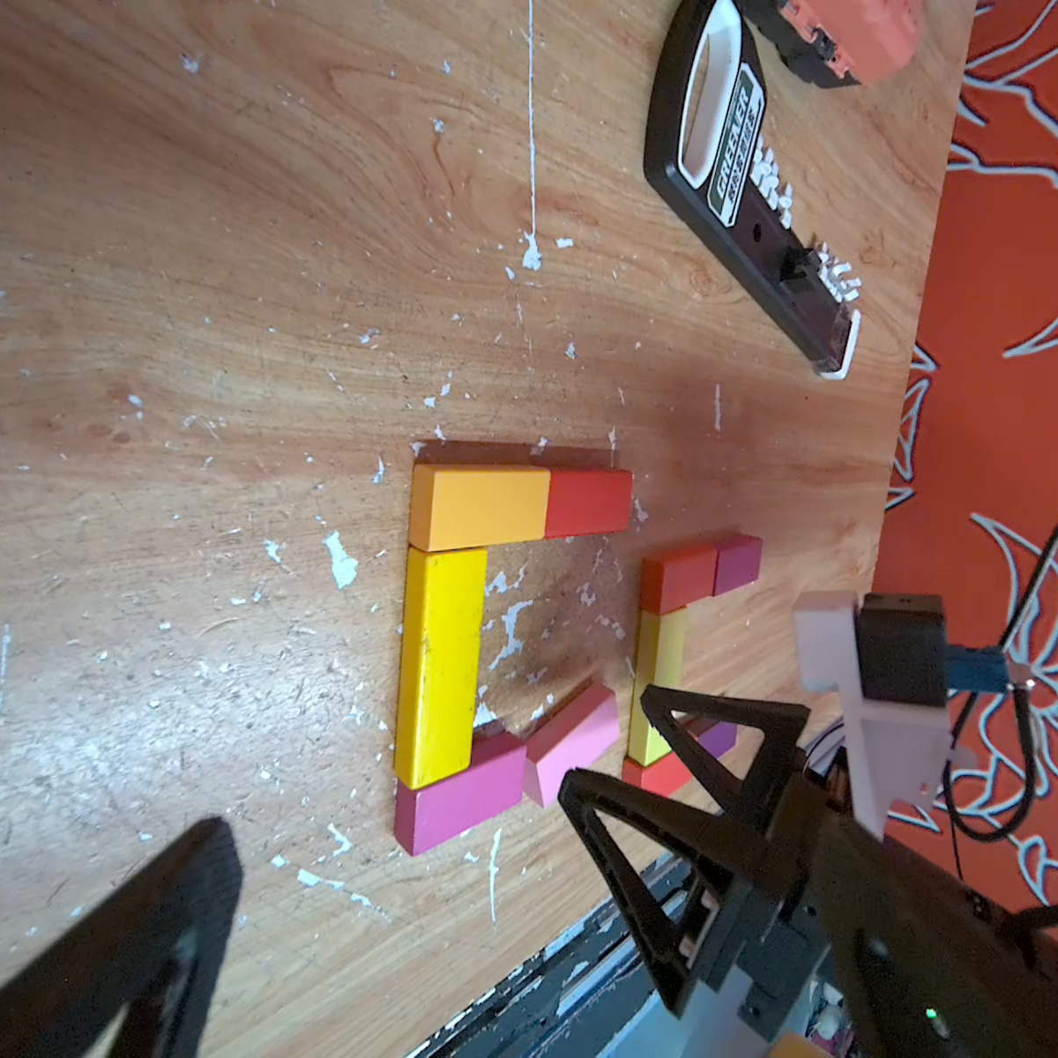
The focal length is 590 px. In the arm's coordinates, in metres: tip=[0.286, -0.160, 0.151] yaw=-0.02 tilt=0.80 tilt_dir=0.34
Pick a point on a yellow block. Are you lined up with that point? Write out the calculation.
Yellow block: at (446, 578)
Spot straight below the gripper: (233, 613)
Gap right in the picture ≈ 0.073 m
Gap up in the picture ≈ -0.003 m
Picture right, in the arm's axes = (cos(yaw), sin(yaw)) = (cos(-0.02), sin(-0.02)) = (1.000, -0.020)
Picture up, in the arm's axes = (-sin(yaw), cos(yaw)) = (0.020, 1.000)
Move = gap right × picture right + gap up × picture up = 0.073 × (1.000, -0.020) + (-0.003) × (0.020, 1.000) = (0.073, -0.004) m
Goal = tip + move = (0.286, -0.160) + (0.073, -0.004) = (0.359, -0.164) m
Distance to move = √(0.073² + (-0.004)²) = 0.073 m
Lined up (within 0.02 m)? 0.073 ≥ 0.02, so no
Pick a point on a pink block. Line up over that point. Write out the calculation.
Pink block: at (440, 809)
Spot straight below the gripper: (233, 613)
Gap right in the picture ≈ 0.069 m
Gap up in the picture ≈ -0.097 m
Picture right, in the arm's axes = (cos(yaw), sin(yaw)) = (cos(-0.02), sin(-0.02)) = (1.000, -0.020)
Picture up, in the arm's axes = (-sin(yaw), cos(yaw)) = (0.020, 1.000)
Move = gap right × picture right + gap up × picture up = 0.069 × (1.000, -0.020) + (-0.097) × (0.020, 1.000) = (0.067, -0.098) m
Goal = tip + move = (0.286, -0.160) + (0.067, -0.098) = (0.353, -0.258) m
Distance to move = √(0.067² + (-0.098)²) = 0.119 m
Already lined up (within 0.02 m)? 0.119 ≥ 0.02, so no
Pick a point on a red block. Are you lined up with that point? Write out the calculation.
Red block: at (587, 494)
Spot straight below the gripper: (233, 613)
Gap right in the picture ≈ 0.153 m
Gap up in the picture ≈ 0.019 m
Picture right, in the arm's axes = (cos(yaw), sin(yaw)) = (cos(-0.02), sin(-0.02)) = (1.000, -0.020)
Picture up, in the arm's axes = (-sin(yaw), cos(yaw)) = (0.020, 1.000)
Move = gap right × picture right + gap up × picture up = 0.153 × (1.000, -0.020) + 0.019 × (0.020, 1.000) = (0.153, 0.016) m
Goal = tip + move = (0.286, -0.160) + (0.153, 0.016) = (0.439, -0.144) m
Distance to move = √(0.153² + 0.016²) = 0.154 m
Lined up (within 0.02 m)? 0.154 ≥ 0.02, so no
